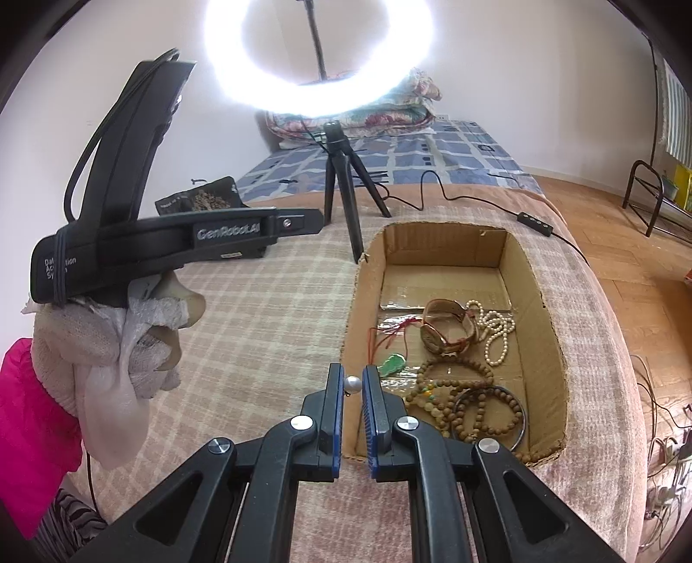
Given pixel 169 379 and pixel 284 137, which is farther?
pixel 284 137

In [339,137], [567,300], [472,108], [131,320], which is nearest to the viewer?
[131,320]

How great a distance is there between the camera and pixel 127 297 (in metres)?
0.085

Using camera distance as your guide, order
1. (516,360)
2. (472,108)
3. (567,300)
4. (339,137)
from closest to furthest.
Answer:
1. (516,360)
2. (567,300)
3. (339,137)
4. (472,108)

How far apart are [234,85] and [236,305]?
12.15 inches

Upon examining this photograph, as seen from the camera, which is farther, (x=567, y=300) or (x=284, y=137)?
(x=284, y=137)

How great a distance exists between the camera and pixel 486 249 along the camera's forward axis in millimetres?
297

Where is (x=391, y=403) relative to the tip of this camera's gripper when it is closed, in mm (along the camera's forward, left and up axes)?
(-39, -15, 0)

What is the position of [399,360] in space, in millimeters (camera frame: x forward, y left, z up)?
(250, -50, -57)

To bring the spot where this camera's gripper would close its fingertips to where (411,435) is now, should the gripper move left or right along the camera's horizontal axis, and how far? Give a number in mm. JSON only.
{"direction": "right", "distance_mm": 18}

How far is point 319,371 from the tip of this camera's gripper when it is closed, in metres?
0.144

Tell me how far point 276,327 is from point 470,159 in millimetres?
745

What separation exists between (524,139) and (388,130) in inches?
37.00

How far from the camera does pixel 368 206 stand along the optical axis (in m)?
0.490

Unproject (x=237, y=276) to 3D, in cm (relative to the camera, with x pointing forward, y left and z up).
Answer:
(41.1, 18.2, 4.1)

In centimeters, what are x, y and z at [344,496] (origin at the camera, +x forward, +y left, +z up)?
(17.7, 0.3, -16.0)

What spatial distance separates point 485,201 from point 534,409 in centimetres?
39.7

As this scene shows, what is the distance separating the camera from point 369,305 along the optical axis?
0.885ft

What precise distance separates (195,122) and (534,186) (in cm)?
104.0

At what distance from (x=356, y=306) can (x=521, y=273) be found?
0.599 feet

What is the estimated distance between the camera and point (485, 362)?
23.1cm

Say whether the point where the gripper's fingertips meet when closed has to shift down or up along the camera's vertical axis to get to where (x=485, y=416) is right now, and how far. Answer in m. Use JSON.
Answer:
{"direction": "down", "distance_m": 0.063}

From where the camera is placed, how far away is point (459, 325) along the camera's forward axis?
26.6cm

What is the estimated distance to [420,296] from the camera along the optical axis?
29.9 centimetres

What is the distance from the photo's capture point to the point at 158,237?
7.4 cm

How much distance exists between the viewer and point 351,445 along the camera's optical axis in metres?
0.195

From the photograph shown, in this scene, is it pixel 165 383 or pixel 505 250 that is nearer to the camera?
pixel 165 383
